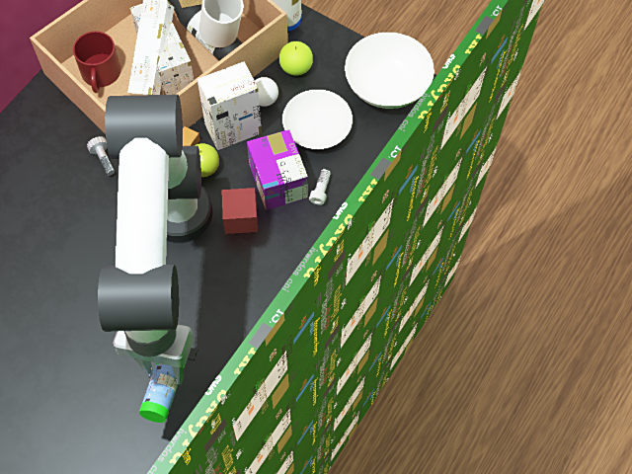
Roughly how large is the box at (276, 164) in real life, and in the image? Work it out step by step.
Actual span ~ 13.0 cm
Edge pixels: (267, 137), (289, 202)
Apparent span = sqrt((289 - 267)**2 + (202 - 137)**2) = 69 px
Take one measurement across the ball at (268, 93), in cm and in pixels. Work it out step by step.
Actual span ~ 5.2 cm
Edge pixels: (265, 77), (270, 104)
Apparent span = sqrt((270 - 265)**2 + (104 - 77)**2) = 27 px
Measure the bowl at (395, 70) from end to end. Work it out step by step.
Actual span ~ 17.3 cm
Edge pixels: (346, 70), (433, 70)
Apparent span = 433 - 346 = 87 px
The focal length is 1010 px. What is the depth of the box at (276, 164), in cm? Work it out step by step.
Distance from the camera = focal length * actual span / apparent span = 1010 * 13.0 / 69 = 190.3 cm
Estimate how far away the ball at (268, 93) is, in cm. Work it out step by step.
Distance from the camera = focal length * actual span / apparent span = 1010 * 5.2 / 27 = 194.5 cm
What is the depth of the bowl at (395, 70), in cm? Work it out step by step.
Distance from the camera = focal length * actual span / apparent span = 1010 * 17.3 / 87 = 200.8 cm
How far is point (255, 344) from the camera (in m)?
1.223
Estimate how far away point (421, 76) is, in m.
2.031
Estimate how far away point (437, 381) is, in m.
2.675
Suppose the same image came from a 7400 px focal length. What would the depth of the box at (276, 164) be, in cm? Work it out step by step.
Distance from the camera = focal length * actual span / apparent span = 7400 * 13.0 / 69 = 1394.2 cm
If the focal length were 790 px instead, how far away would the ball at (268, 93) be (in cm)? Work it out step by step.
Distance from the camera = focal length * actual span / apparent span = 790 * 5.2 / 27 = 152.1 cm
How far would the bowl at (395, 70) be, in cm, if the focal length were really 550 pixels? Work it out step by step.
Distance from the camera = focal length * actual span / apparent span = 550 * 17.3 / 87 = 109.4 cm
